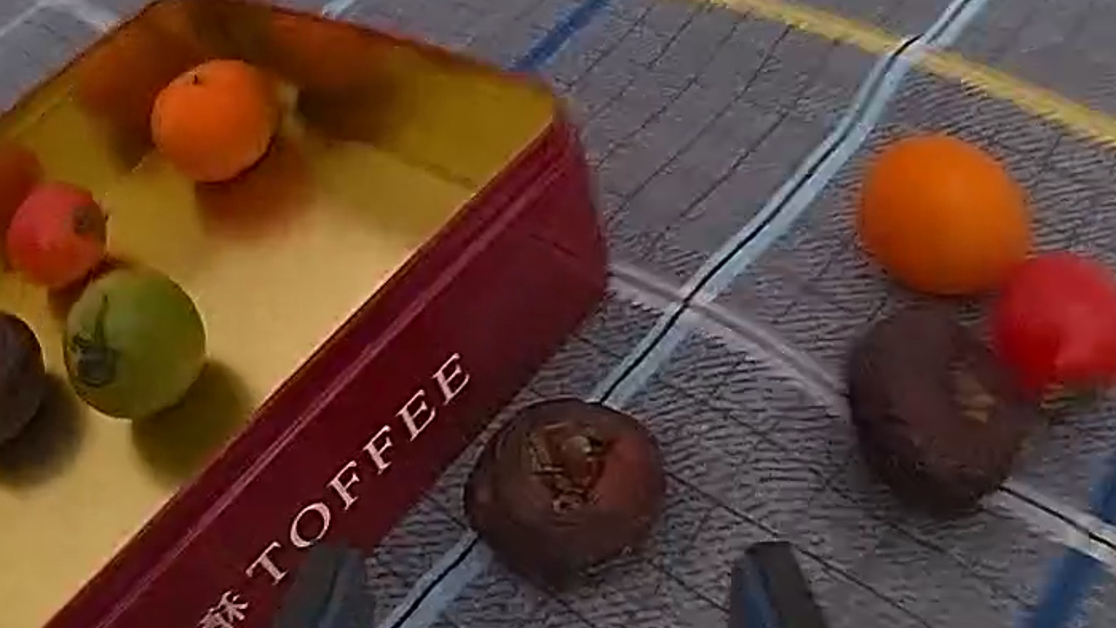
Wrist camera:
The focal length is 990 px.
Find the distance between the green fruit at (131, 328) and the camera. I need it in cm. 21.4 centimeters from the camera.
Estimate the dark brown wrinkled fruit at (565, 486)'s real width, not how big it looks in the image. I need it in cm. Around 3.4 centimeters, I'd say.
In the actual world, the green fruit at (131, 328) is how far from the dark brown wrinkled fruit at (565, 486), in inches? My estimate is 4.3 inches.
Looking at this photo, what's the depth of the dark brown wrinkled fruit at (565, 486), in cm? The dark brown wrinkled fruit at (565, 486) sits about 17.8 centimeters away.
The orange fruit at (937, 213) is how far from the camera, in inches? I'd estimate 7.6 inches.
